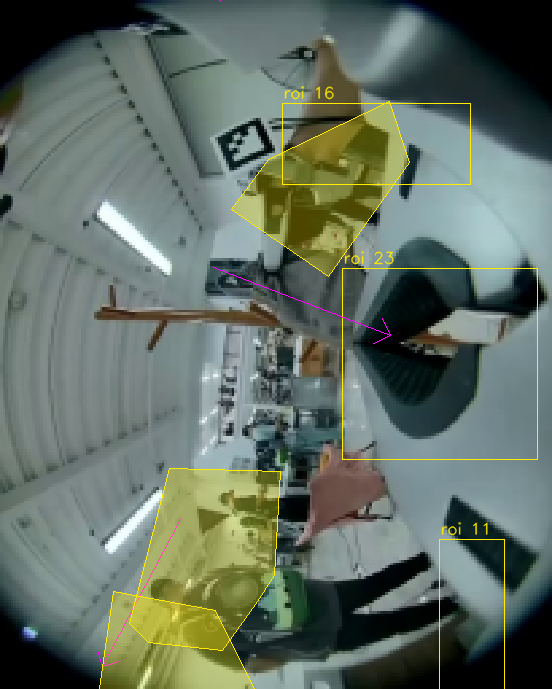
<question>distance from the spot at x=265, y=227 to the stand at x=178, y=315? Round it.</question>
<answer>Going straight from the spot at x=265, y=227 to the stand at x=178, y=315 covers 0.3 meters.</answer>
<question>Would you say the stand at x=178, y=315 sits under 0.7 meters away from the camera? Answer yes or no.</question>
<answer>yes</answer>
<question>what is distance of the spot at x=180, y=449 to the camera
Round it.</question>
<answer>The estimated depth of the spot at x=180, y=449 from the camera is 2.8 meters.</answer>
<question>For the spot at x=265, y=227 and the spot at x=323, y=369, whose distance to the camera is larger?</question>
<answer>Of the spot at x=265, y=227 and the spot at x=323, y=369, the more distant from the viewpoint is the spot at x=323, y=369.</answer>
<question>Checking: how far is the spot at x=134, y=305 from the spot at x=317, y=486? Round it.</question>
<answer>A string stretched from the spot at x=134, y=305 to the spot at x=317, y=486 would measure 2.9 meters.</answer>
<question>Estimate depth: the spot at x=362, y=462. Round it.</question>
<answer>The distance between the camera and the spot at x=362, y=462 comes out to 1.3 meters.</answer>
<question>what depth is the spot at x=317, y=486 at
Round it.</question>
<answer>The spot at x=317, y=486 lies at roughly 1.0 meters from the camera.</answer>
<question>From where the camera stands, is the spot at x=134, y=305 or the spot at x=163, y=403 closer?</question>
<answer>When the spot at x=134, y=305 and the spot at x=163, y=403 are compared by distance to the camera, the closer is the spot at x=134, y=305.</answer>
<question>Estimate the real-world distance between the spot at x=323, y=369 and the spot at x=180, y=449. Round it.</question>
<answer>The estimated distance from the spot at x=180, y=449 to the spot at x=323, y=369 is 3.4 meters.</answer>
